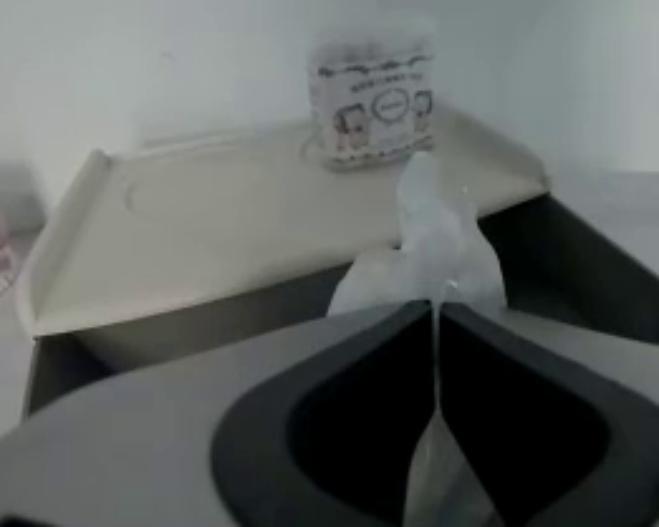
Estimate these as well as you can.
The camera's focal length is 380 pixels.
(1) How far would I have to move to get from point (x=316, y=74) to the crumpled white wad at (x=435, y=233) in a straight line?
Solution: 0.101 m.
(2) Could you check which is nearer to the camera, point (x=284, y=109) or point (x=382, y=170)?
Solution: Point (x=382, y=170).
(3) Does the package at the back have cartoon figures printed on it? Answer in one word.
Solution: Yes
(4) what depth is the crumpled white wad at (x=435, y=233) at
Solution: 0.128 m.
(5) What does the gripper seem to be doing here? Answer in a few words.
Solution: Handling a thin white tissue or bag
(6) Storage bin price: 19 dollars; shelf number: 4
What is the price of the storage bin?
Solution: The storage bin costs 19 dollars.
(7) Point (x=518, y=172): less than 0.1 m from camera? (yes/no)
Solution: No.
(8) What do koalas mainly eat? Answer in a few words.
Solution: Eucalyptus leaves
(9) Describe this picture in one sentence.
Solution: A dark two-fingered gripper pinches a crumpled white sheet of thin material in front of a dark open container with a pale lid or tray, on which sits a white package with cartoon figures.
